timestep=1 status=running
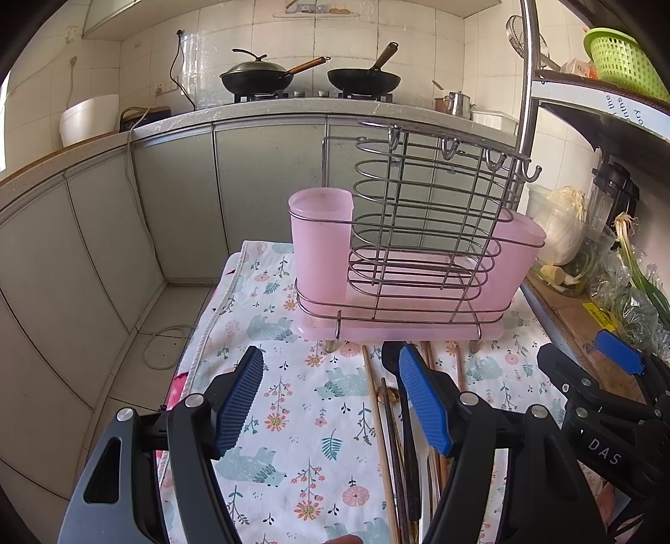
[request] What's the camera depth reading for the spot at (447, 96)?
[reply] 0.879 m
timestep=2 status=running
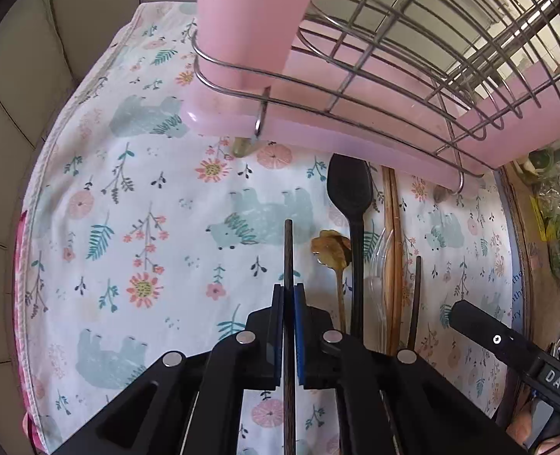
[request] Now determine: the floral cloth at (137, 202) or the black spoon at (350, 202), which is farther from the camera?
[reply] the black spoon
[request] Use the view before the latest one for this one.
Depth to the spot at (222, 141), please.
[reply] 0.731 m
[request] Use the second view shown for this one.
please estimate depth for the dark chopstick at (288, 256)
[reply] 0.130 m
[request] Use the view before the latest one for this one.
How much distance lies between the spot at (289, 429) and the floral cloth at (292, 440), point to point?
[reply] 0.012 m
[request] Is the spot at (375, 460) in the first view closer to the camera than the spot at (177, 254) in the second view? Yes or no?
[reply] no
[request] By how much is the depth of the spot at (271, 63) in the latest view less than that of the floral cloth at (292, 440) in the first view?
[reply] 0.103 m
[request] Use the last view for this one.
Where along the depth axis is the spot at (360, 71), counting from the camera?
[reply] 0.094 m
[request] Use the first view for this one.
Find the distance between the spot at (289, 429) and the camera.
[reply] 0.217 m
